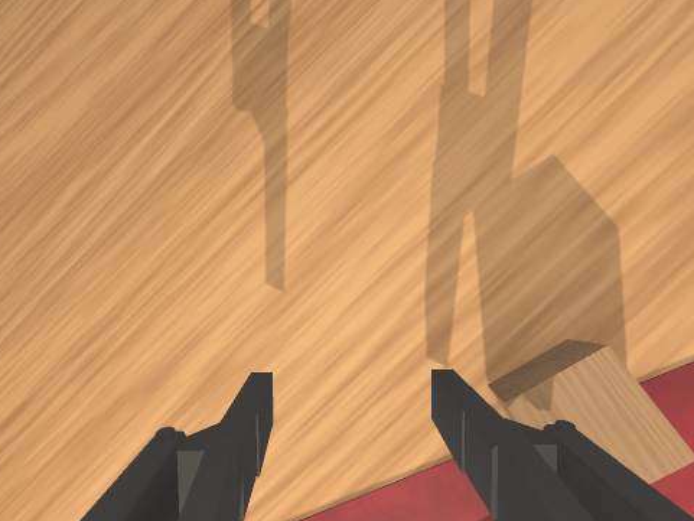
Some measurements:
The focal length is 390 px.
Distance of the block near <595, 406> from the lens, in inches?
=> 4.8 inches
Distance of pixel <482, 362> from the lens, in inches?
=> 6.4 inches
Distance of pixel <531, 270> from the lens, in inches?
=> 6.5 inches
Distance of pixel <5, 459> from the lens, in inches?
=> 7.8 inches
Distance of pixel <297, 98> from the lens, in inches?
=> 7.7 inches
